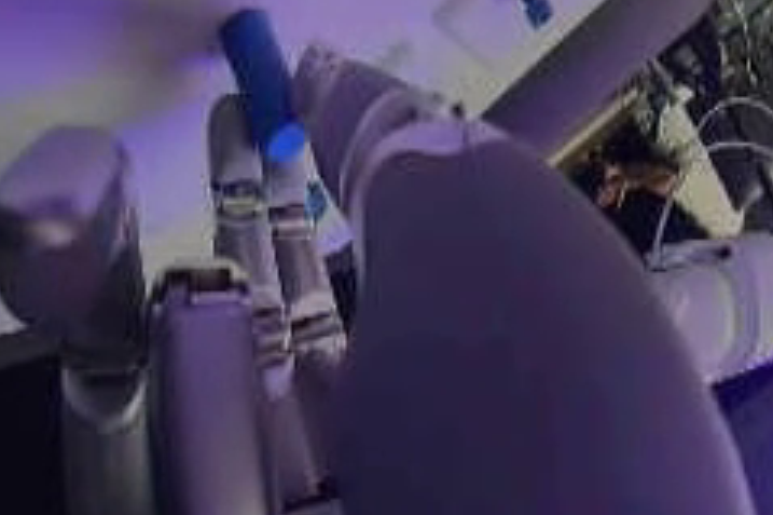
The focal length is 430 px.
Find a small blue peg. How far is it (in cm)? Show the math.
Pixel: (257, 69)
Edges: (239, 10), (287, 161)
Size in the image = √((287 - 239)² + (161 - 10)²) = 158 px
True size ≈ 4.2 cm
Depth = focal length × true size / size in the image = 430 × 4.2 / 158 = 11.4 cm
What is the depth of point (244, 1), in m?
0.13
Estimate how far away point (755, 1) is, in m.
1.07
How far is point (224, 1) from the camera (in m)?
0.12
